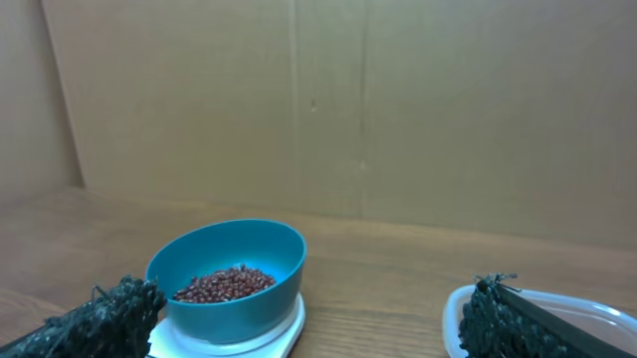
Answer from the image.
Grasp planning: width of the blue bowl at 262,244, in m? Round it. 0.15
